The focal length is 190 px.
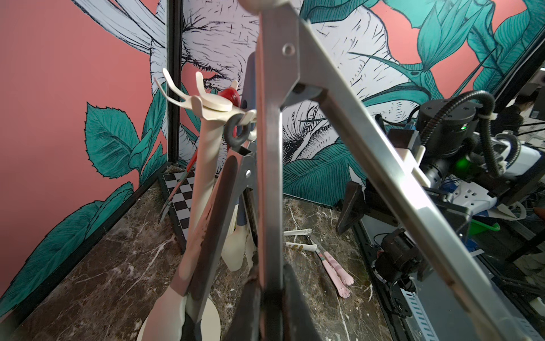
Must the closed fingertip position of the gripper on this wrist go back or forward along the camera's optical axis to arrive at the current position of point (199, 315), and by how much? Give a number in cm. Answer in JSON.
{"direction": "forward", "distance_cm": 6.8}

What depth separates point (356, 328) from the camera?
0.43 metres

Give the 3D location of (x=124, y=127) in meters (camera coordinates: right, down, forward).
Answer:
(-0.381, -0.095, 0.509)

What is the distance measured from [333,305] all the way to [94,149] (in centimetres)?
65.3

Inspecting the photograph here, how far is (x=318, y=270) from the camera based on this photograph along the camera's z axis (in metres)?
0.53

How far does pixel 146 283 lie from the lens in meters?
0.40

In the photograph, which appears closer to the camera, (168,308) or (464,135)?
(168,308)

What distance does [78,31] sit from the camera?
34.0 cm

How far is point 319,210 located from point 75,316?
2.222ft

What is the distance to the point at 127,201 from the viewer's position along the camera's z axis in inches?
22.32

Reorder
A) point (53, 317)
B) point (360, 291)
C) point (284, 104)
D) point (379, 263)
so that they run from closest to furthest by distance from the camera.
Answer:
point (284, 104) < point (53, 317) < point (360, 291) < point (379, 263)

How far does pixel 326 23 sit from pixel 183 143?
629 mm

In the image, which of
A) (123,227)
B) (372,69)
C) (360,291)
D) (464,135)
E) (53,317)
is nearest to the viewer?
(464,135)

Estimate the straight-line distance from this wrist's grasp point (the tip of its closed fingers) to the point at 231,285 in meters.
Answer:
0.41

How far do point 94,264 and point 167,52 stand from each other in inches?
22.11

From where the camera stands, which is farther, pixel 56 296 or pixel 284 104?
pixel 56 296

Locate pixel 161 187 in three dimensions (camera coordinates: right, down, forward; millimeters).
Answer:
(-327, 64, 587)

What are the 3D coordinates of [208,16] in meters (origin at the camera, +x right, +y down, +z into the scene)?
(-0.176, -0.415, 0.566)

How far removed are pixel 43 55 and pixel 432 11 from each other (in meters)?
0.86

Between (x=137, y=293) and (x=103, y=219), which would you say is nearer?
(x=137, y=293)

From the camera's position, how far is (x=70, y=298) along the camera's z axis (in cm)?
34.6

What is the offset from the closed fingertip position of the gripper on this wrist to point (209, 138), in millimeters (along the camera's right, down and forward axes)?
(-49, -72, 66)

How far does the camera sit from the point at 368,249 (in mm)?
628

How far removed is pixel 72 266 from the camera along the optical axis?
0.40 metres

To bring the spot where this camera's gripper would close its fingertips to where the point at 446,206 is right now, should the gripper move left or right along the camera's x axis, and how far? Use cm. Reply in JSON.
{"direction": "right", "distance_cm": 20.8}

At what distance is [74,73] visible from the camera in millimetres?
350

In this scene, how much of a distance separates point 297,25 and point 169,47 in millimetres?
675
